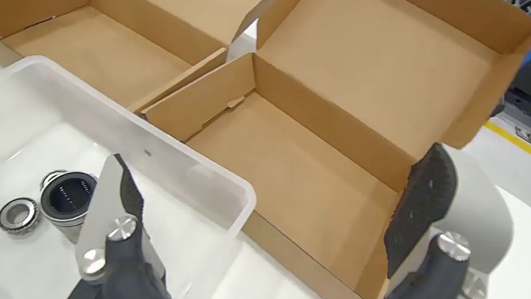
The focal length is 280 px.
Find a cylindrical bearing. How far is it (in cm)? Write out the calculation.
Pixel: (65, 197)
Endpoints: (55, 226), (73, 171)
Size in pixels = √((73 − 55)² + (226 − 171)²) = 58 px
Physical size ≈ 5.2 cm
Depth = focal length × physical size ÷ size in pixels = 280 × 5.2 ÷ 58 = 25.1 cm
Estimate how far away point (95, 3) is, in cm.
50.3
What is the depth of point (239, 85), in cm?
43.5
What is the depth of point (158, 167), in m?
0.316
